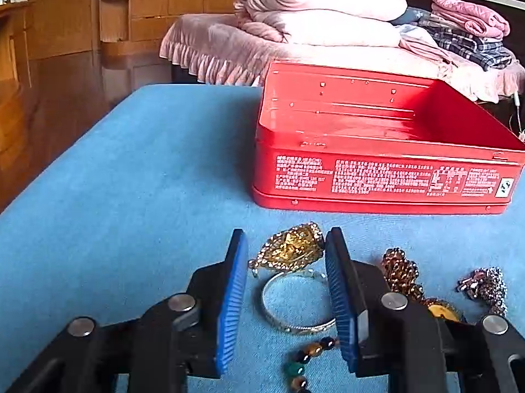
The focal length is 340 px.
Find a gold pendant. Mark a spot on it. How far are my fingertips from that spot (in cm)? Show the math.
Where the fingertips would meet: pixel (285, 239), depth ≈ 13.1 cm
Gold pendant: pixel (293, 249), depth ≈ 12.1 cm
Ahead = object depth - fingertip depth = 12.1 - 13.1 = -1.0 cm
Right of the fingertips ≈ 0.3 cm
Down from the fingertips ≈ 0.1 cm
Distance = √(ahead² + right² + down²) = √((-1.0)² + 0.3² + 0.1²) = 1.0 cm
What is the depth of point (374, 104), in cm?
46.2
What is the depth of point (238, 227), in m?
0.245
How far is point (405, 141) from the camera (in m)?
0.242
